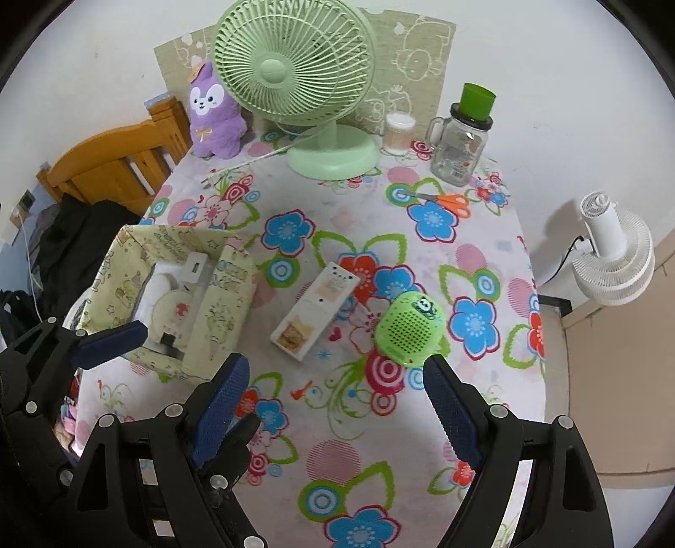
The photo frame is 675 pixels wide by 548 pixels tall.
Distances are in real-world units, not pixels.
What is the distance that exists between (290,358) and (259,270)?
0.12 meters

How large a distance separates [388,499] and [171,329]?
0.32m

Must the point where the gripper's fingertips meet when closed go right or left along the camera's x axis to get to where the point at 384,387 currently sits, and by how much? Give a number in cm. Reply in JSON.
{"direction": "right", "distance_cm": 5.4}

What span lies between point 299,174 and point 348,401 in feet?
1.21

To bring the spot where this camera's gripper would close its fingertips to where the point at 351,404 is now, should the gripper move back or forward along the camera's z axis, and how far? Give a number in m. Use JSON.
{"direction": "forward", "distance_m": 0.138}

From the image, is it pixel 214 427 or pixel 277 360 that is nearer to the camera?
pixel 214 427

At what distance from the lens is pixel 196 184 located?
16.93 inches

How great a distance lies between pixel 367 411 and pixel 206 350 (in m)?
0.18

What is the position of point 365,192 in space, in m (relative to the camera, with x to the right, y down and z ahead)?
(0.048, -0.157, 0.401)

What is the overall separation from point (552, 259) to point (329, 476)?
101.6cm

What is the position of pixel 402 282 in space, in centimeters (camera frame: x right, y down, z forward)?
(8.7, -0.8, 33.0)

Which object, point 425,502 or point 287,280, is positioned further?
point 287,280

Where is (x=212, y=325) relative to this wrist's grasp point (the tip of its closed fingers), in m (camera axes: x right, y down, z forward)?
(-0.117, -0.002, 0.095)

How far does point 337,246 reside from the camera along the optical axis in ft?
1.17

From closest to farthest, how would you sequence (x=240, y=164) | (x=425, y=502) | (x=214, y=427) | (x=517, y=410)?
1. (x=214, y=427)
2. (x=425, y=502)
3. (x=517, y=410)
4. (x=240, y=164)

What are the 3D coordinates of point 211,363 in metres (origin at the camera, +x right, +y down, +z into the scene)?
(-0.123, 0.074, 0.231)

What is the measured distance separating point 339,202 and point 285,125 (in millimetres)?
278

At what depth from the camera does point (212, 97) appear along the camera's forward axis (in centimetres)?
35.2

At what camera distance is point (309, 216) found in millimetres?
381

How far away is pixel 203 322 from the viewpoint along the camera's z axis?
212mm

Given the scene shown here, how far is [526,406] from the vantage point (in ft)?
0.82

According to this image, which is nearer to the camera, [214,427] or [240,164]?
[214,427]

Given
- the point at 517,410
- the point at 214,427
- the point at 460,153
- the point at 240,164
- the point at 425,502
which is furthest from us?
the point at 240,164

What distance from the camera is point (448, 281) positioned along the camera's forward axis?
1.080 ft

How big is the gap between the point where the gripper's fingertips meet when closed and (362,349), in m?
0.17

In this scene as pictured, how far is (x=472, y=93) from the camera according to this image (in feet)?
0.85

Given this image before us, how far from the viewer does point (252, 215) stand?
38.5cm
